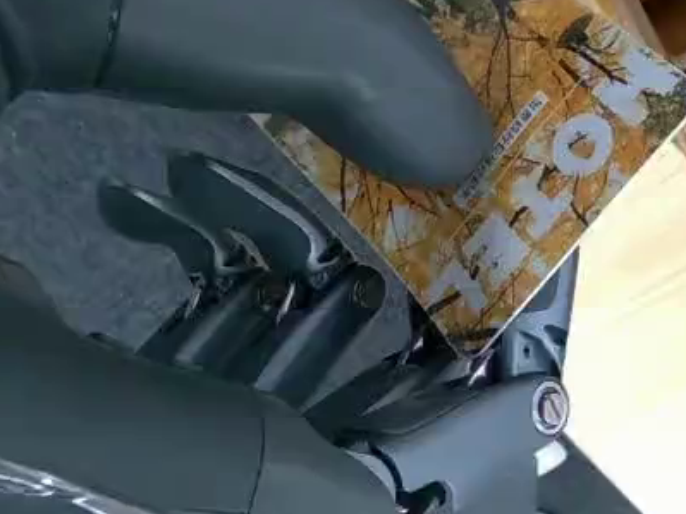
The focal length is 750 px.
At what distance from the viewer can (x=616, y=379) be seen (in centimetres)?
37.4

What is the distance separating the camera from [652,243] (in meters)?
0.327

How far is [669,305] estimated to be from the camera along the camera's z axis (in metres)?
0.344

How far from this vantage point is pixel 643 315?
349 millimetres

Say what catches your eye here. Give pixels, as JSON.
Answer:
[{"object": "card", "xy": [508, 133]}]

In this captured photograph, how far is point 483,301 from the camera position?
0.402 ft

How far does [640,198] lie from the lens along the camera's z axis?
1.034 ft

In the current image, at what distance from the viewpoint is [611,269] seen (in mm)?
336

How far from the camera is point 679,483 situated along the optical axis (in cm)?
41.5
